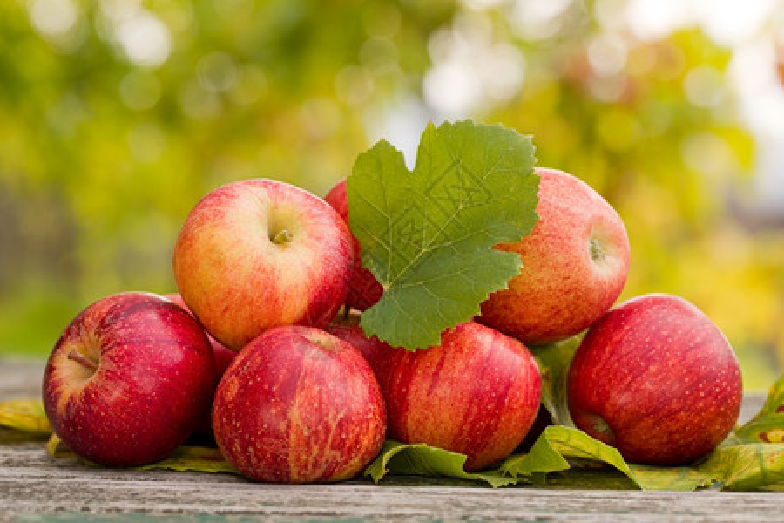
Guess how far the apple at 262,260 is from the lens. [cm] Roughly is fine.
57
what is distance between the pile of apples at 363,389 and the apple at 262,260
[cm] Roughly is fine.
7
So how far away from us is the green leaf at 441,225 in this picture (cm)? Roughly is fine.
59
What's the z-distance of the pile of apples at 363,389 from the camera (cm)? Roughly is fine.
55
